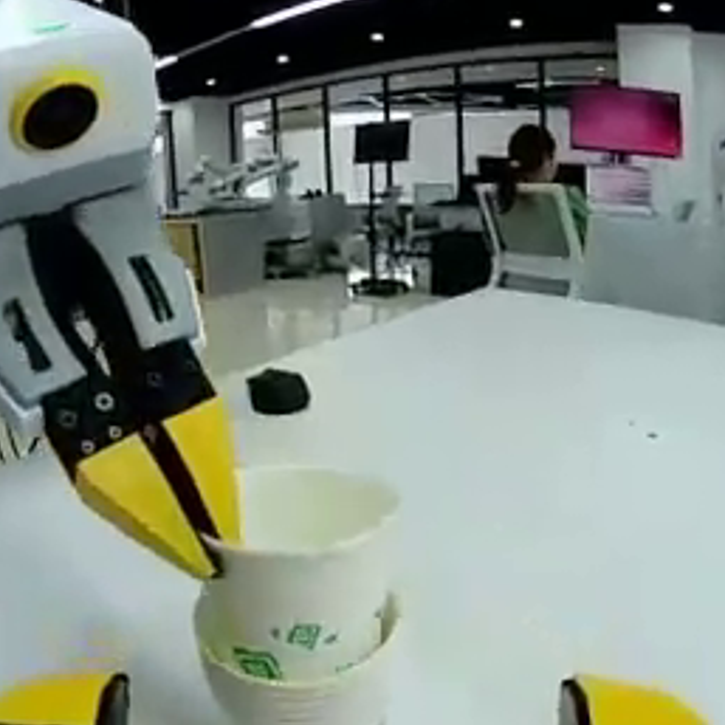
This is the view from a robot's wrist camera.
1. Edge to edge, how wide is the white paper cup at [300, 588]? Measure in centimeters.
Best guess: 5.0 centimetres.
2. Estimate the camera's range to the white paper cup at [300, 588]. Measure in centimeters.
It's roughly 16.2 centimetres from the lens.
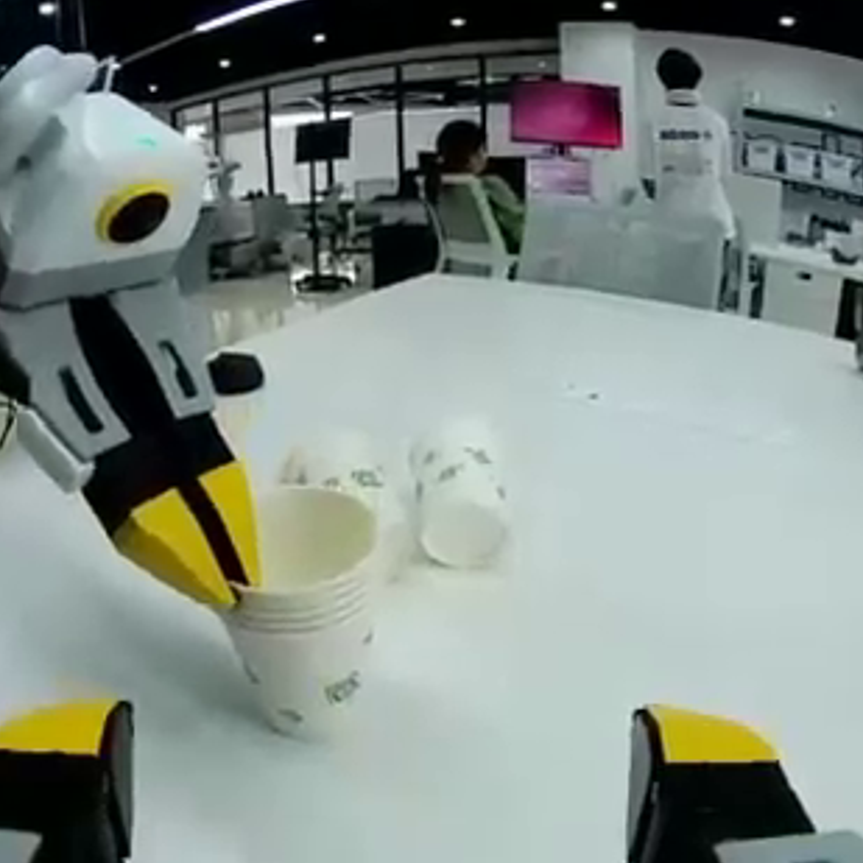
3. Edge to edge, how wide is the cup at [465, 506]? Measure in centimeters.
Best guess: 5.2 centimetres.
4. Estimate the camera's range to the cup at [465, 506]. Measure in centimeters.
It's roughly 34.6 centimetres from the lens.
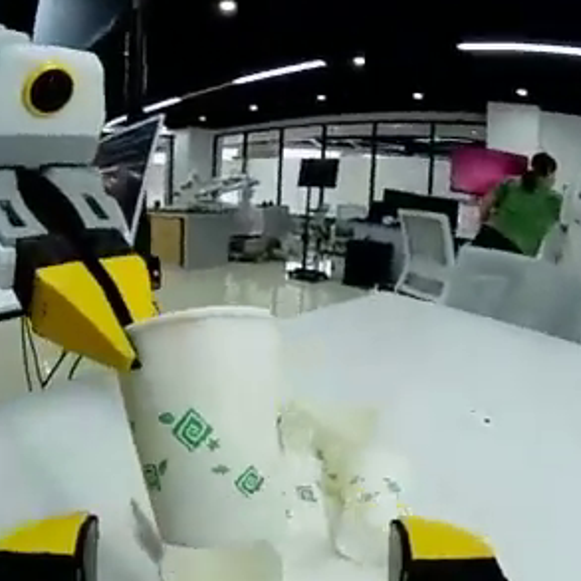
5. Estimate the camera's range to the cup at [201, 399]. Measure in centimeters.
It's roughly 14.2 centimetres from the lens.
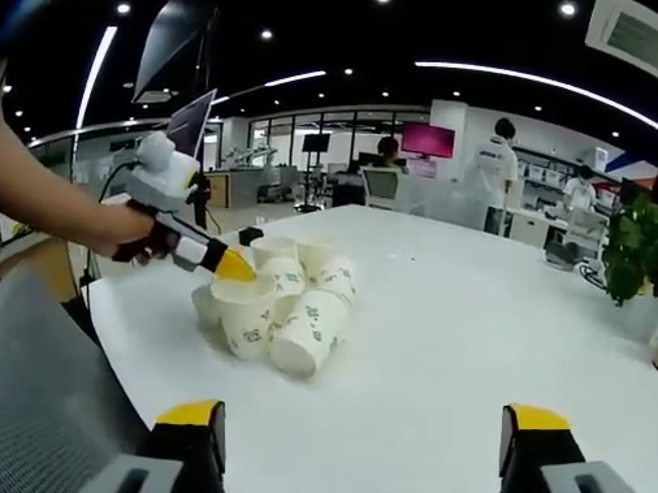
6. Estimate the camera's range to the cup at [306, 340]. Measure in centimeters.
It's roughly 25.5 centimetres from the lens.
